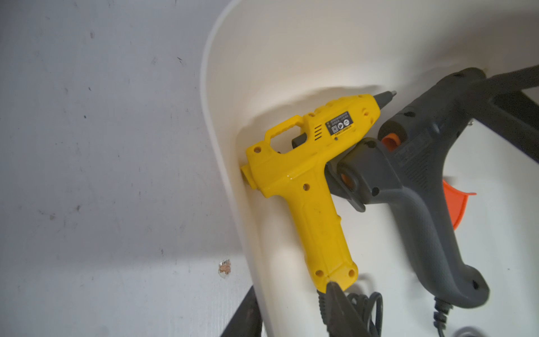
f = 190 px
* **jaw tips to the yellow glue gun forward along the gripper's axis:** 5.2 cm
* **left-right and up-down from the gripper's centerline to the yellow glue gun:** 0.8 cm to the right / 2.8 cm up
